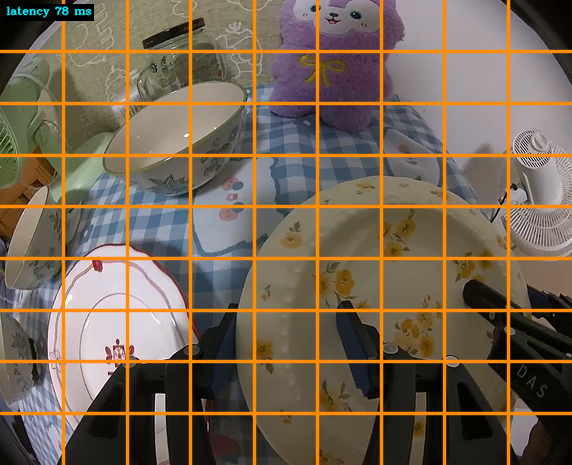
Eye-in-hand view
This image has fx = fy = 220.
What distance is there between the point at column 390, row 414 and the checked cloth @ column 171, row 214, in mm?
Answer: 198
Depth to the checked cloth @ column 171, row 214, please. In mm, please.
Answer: 171
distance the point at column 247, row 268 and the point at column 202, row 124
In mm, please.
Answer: 139
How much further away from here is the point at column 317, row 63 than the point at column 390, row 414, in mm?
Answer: 108
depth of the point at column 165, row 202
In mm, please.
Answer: 177
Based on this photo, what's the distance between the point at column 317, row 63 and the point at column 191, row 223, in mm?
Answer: 188
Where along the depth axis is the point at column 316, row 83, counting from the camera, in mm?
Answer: 168
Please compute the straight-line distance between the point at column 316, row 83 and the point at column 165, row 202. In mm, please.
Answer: 184
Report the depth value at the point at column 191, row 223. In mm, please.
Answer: 166
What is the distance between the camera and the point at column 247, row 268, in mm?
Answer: 147
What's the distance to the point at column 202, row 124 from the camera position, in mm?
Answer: 166
